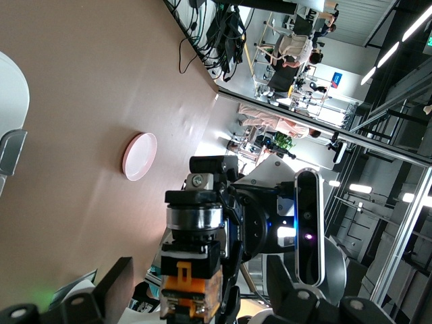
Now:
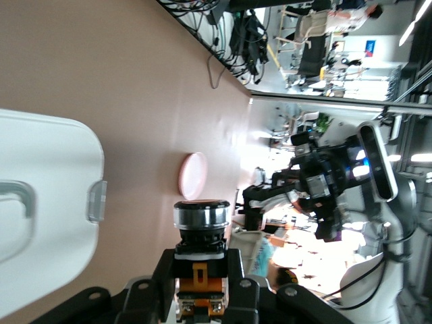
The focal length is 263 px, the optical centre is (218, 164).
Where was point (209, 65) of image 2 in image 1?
[181, 47]
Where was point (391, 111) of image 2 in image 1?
[340, 137]
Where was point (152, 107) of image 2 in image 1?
[108, 72]
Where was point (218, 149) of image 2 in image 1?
[172, 136]
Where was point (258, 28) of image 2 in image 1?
[239, 27]
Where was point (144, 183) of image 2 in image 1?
[82, 151]
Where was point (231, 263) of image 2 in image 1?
on the gripper
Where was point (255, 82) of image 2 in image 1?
[224, 79]
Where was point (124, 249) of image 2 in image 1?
[43, 217]
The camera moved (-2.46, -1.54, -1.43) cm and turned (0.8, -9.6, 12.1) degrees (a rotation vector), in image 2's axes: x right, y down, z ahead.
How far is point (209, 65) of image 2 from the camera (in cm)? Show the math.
In image 1: (181, 47)
Lens distortion: small
With the camera's turn undone = (181, 47) rotated by (-0.8, 9.6, -12.1) degrees = (202, 59)
Parallax in x = 202 - 209 = -7 px, too small to triangulate
Depth ≈ 91.8 cm
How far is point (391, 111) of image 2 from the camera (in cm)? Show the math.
In image 1: (340, 137)
Lens distortion: small
With the camera's turn undone = (340, 137) rotated by (-0.8, 9.6, -12.1) degrees = (389, 106)
Parallax in y = 106 - 111 = -5 px, too small to triangulate
Depth ≈ 110.5 cm
